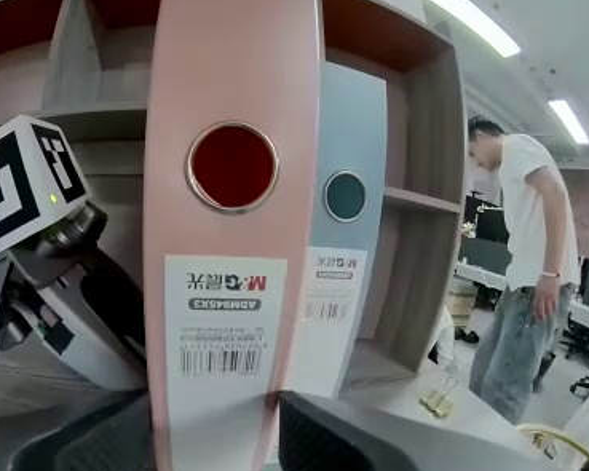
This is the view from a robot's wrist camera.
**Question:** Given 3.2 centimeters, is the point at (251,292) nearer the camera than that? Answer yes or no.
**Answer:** No

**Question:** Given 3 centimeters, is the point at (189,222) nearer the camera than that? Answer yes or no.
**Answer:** No

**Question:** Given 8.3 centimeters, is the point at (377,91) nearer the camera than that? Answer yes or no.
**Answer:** No

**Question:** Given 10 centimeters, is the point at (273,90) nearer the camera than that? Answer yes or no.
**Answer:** Yes

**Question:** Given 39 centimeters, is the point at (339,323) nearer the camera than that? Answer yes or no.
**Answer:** Yes

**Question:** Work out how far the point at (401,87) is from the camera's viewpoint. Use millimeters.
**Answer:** 473 millimeters

